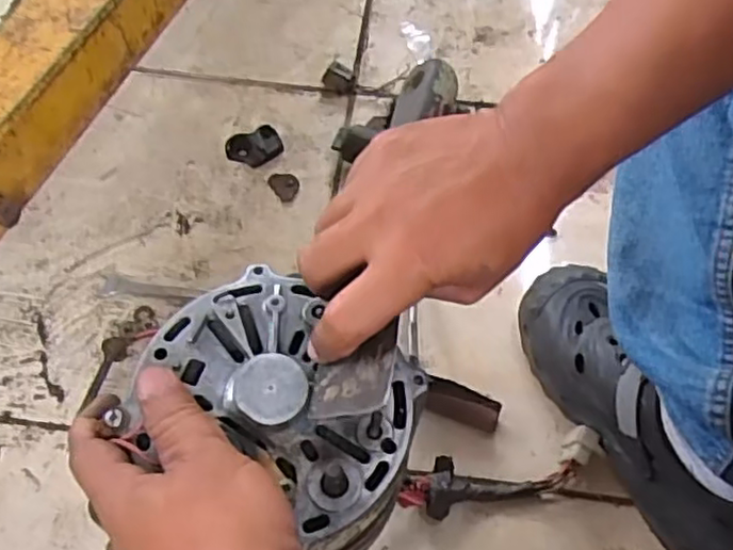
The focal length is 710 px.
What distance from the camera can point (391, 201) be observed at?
0.30 metres

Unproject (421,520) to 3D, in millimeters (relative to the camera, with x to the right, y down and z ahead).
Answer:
(42, 190, 549)

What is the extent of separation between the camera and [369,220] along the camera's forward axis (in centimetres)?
30.5

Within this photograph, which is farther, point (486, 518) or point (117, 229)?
point (117, 229)

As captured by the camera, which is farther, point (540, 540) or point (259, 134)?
point (259, 134)

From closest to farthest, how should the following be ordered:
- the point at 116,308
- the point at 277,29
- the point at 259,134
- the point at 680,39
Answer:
the point at 680,39 → the point at 116,308 → the point at 259,134 → the point at 277,29

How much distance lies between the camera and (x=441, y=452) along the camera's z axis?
0.57m

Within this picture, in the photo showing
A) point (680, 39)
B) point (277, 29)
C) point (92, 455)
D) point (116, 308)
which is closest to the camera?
point (680, 39)

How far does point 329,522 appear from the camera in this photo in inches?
12.39

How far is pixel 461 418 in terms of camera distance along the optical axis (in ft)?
1.91

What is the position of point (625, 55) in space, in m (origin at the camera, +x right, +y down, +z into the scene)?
(0.103, -0.087, 0.284)

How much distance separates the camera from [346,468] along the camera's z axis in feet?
1.07

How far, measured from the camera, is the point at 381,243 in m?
0.30

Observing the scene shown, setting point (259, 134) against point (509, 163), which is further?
point (259, 134)

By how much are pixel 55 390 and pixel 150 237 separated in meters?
0.16

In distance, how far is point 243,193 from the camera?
69.9 cm

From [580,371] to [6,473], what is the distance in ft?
1.48

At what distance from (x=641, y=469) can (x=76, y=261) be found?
1.652 feet

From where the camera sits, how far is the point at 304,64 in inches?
31.09

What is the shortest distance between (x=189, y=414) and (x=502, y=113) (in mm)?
188

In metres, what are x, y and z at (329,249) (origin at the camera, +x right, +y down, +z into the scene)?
(-0.016, -0.011, 0.316)

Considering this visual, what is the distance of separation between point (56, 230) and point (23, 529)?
10.49 inches

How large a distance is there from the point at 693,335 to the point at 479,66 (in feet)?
1.45
